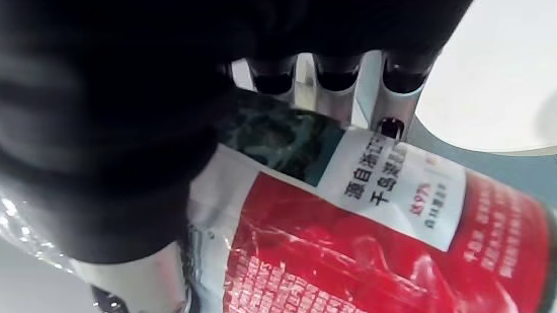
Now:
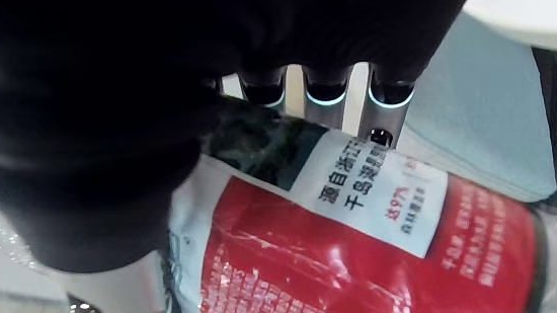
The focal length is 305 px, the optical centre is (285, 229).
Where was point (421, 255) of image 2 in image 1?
moved
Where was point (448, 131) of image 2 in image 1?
hidden
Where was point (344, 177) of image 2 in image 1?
moved
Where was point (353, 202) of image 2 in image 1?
moved
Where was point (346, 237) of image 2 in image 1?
moved
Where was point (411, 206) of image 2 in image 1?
moved
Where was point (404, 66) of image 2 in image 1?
on the gripper
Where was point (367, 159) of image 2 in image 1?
moved
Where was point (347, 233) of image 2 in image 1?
moved
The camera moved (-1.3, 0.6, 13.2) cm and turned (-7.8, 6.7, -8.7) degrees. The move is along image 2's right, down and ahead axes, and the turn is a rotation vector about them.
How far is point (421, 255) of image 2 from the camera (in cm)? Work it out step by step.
Match in image 1: it moved, so can't triangulate
Estimated depth ≈ 7.7 cm
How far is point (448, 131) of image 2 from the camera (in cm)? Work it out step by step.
Match in image 1: hidden, so can't triangulate
Estimated depth ≈ 50.6 cm
